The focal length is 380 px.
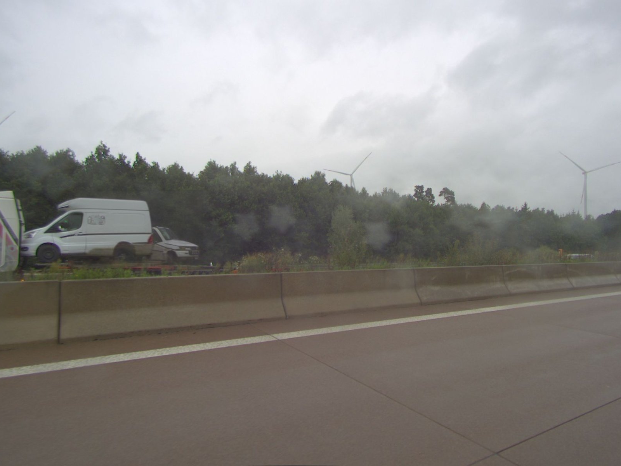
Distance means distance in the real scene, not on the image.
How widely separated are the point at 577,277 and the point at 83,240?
719 inches

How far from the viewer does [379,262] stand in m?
8.83

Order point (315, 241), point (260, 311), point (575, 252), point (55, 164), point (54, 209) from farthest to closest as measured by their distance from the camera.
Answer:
point (315, 241)
point (55, 164)
point (575, 252)
point (54, 209)
point (260, 311)

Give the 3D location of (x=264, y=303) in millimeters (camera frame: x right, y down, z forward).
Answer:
(-827, 1215, 6819)

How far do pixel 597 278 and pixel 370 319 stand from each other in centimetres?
1124

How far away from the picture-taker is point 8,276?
45.3ft

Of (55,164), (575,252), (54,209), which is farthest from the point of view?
(55,164)

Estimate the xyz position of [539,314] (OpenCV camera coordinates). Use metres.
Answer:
(4.55, 1.56, 7.77)

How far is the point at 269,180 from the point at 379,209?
25.7 meters

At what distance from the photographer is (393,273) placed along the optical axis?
8669 millimetres

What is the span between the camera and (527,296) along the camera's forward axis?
991 centimetres

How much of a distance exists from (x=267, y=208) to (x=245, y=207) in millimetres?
3700

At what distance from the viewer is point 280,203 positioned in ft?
197

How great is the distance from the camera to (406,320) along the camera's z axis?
6.97m

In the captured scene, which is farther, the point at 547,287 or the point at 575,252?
the point at 575,252

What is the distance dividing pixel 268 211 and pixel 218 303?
5273 centimetres

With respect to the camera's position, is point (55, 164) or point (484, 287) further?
point (55, 164)

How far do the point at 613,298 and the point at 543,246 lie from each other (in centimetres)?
392

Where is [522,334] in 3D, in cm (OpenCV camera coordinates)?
(331, 153, 610)

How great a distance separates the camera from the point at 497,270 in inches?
422

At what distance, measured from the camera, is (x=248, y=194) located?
5729cm

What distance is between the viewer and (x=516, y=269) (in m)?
11.3

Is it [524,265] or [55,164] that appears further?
[55,164]
